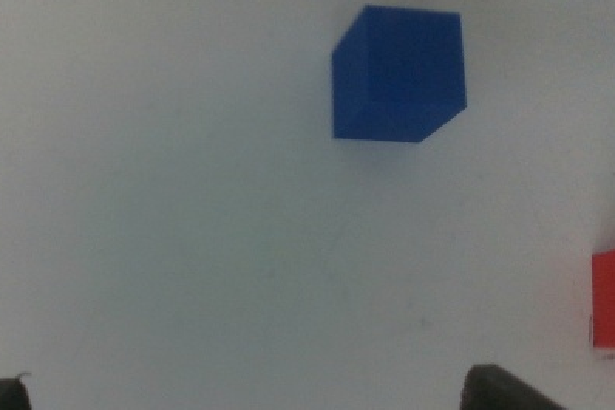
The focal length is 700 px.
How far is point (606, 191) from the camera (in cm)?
40.2
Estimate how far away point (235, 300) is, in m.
0.352
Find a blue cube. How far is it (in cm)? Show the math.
Pixel: (396, 71)
Opposite edges: (331, 73), (464, 73)
Apparent size = 464 - 331 = 133 px
Actual size: about 7.0 cm
Distance from the camera = focal length * actual size / apparent size = 700 * 7.0 / 133 = 36.8 cm
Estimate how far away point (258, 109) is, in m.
0.375
